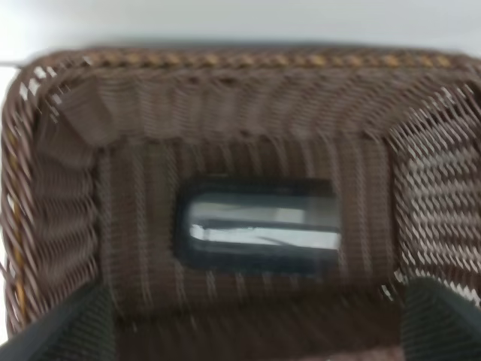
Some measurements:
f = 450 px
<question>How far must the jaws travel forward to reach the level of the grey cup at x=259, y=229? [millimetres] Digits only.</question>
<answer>161</answer>
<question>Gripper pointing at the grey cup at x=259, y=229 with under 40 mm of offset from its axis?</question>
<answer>no</answer>
